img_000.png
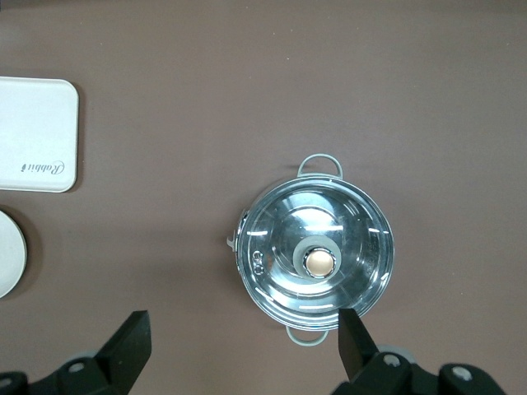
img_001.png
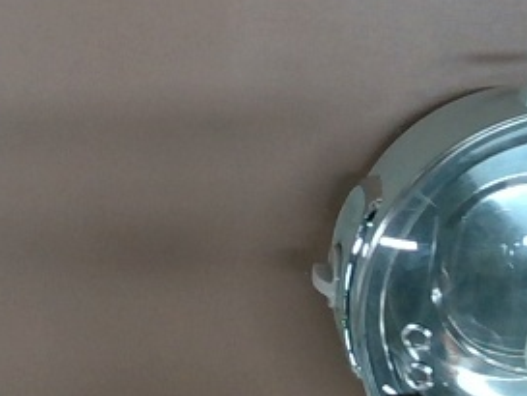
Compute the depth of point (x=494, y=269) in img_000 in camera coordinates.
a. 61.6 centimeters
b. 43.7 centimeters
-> a. 61.6 centimeters
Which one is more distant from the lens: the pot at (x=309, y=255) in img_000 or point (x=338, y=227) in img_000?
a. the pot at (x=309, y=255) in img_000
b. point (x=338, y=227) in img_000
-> b. point (x=338, y=227) in img_000
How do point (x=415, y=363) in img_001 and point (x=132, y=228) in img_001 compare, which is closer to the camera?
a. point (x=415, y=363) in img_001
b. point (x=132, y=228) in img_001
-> a. point (x=415, y=363) in img_001
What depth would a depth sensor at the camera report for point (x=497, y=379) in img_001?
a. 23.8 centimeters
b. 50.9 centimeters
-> b. 50.9 centimeters
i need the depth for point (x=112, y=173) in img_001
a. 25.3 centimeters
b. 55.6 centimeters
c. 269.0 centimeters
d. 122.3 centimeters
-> b. 55.6 centimeters
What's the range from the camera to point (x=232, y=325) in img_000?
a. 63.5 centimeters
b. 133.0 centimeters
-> a. 63.5 centimeters
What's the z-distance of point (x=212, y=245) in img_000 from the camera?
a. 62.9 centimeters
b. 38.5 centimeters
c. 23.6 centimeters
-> a. 62.9 centimeters
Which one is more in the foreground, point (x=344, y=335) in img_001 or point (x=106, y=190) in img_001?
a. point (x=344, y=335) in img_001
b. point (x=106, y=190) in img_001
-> a. point (x=344, y=335) in img_001
